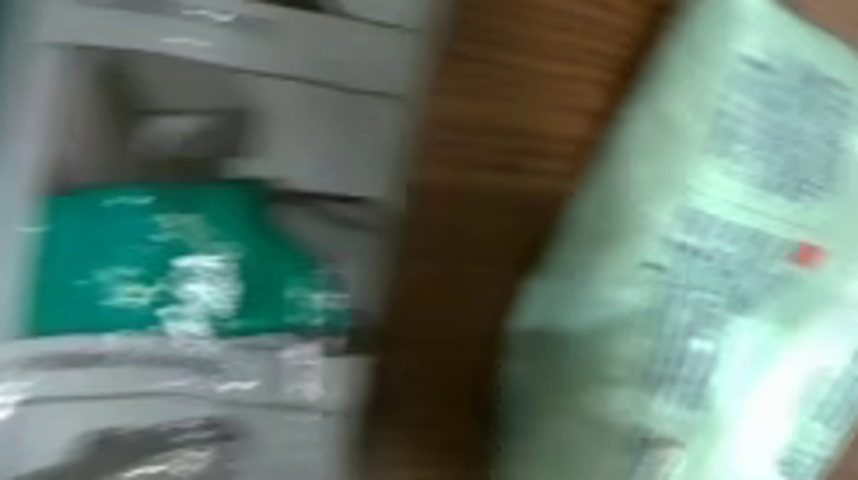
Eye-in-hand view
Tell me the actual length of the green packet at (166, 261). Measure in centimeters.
About 3.5 centimeters.
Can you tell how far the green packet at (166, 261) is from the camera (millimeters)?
About 149 millimeters.
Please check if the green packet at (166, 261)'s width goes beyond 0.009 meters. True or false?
True.
